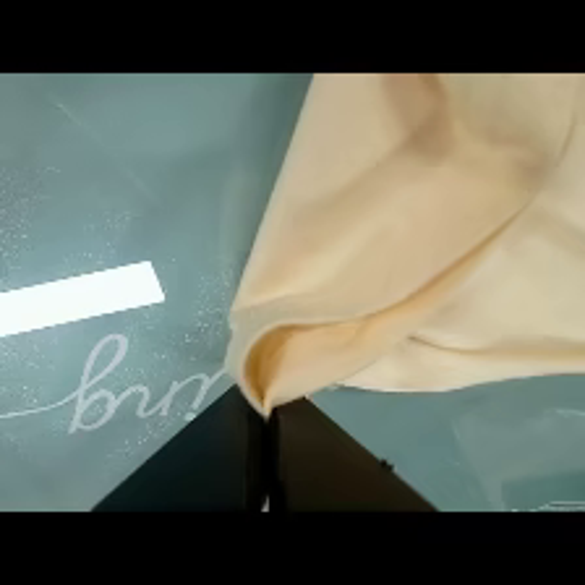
Prompt: Verify: the spot at 210,108 has smaller depth from the camera than the spot at 24,369. Return JSON.
Response: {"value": true}

Prompt: Which one is more distant from the lens: the spot at 453,424 or the spot at 56,92? Return JSON.
Response: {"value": "spot at 453,424"}

Prompt: Distance of the spot at 215,270 from the lens? In inches, please. Return JSON.
Response: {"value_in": 6.9}

Prompt: quick q: the spot at 53,406 farther from cam than the spot at 225,142? Return JSON.
Response: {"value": true}

Prompt: Estimate the true distance between the spot at 24,369 and the spot at 210,108. In inches, please. Return JSON.
Response: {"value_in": 4.0}

Prompt: Taking depth into account, what's the distance between the spot at 453,424 and the spot at 53,406? In inches, please. Return JSON.
Response: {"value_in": 5.5}

Prompt: In three-dimensional space, how far apart are the spot at 56,92 and the spot at 225,142? In inches, please. Return JSON.
Response: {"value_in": 1.6}

